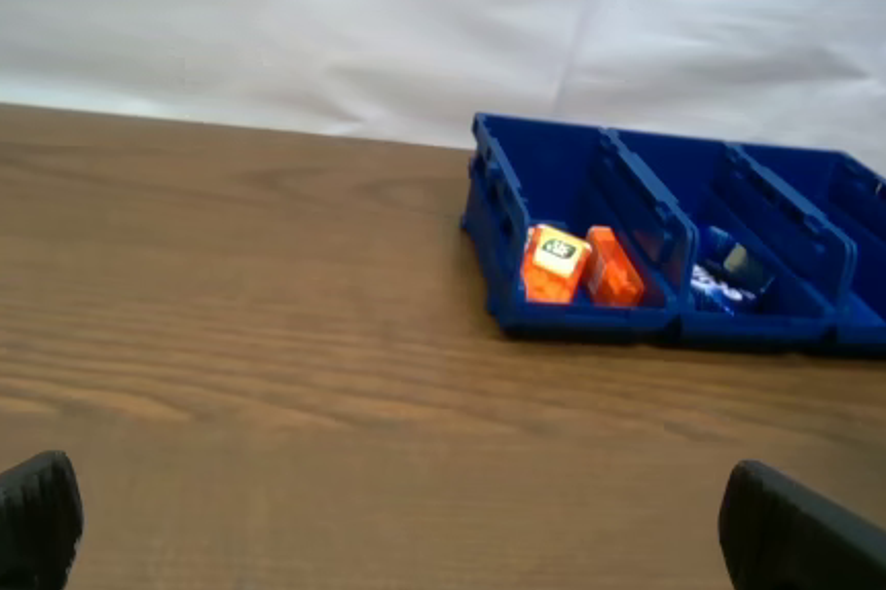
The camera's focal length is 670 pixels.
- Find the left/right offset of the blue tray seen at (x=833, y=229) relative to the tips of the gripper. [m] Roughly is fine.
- The lateral offset of the blue tray seen at (x=833, y=229) from the gripper fingertips is 0.24 metres right.
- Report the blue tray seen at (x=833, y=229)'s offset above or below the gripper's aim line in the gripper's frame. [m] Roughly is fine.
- The up/down move of the end effector in its own frame that lines it up with the blue tray seen at (x=833, y=229) is 0.09 metres down.
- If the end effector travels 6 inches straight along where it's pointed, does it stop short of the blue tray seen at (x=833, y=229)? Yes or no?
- yes
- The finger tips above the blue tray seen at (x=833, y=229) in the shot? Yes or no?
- No.
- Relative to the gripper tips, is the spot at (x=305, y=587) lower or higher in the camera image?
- In the camera image, the spot at (x=305, y=587) appears lower than the gripper tips.
